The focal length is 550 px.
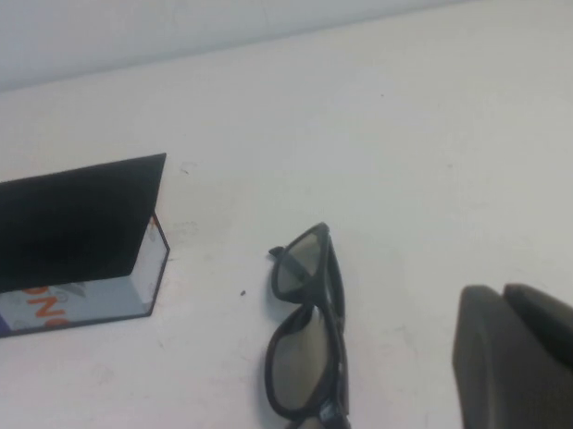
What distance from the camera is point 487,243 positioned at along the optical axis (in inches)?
13.43

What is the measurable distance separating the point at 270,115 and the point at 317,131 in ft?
0.216

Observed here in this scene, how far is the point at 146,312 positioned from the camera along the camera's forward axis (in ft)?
1.128

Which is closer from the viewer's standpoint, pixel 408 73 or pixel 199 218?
pixel 199 218

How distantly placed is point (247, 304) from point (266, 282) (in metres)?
0.021

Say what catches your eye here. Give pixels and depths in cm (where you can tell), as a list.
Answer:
- glasses (330,307)
- case (71,220): 36.9 cm

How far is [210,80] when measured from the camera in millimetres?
650

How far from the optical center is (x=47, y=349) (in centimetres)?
33.7

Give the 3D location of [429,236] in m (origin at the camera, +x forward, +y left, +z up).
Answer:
(0.356, -0.091, -0.014)

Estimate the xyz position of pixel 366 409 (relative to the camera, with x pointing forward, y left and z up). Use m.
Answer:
(0.264, -0.038, -0.092)

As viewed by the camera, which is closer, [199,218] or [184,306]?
[184,306]

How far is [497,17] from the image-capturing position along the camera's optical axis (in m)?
0.646

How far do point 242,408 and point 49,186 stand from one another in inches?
8.99

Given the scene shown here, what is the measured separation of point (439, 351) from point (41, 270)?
0.767 ft

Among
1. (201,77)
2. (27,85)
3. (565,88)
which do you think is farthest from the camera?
(27,85)

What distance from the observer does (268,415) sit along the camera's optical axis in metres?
0.271

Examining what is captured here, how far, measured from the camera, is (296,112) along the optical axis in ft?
1.771

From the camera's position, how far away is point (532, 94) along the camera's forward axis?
48.3 cm
